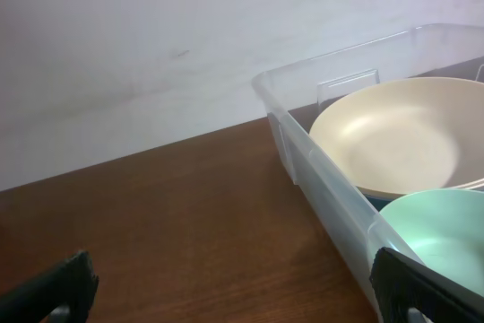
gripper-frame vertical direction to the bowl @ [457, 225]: Down.
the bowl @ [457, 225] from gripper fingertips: 22 centimeters.
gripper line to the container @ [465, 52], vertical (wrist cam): 4 centimeters up.
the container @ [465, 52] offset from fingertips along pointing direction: 32 centimeters.
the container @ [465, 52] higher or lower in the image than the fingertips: Higher.
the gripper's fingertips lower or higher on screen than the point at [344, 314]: Higher.
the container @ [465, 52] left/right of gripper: Right.
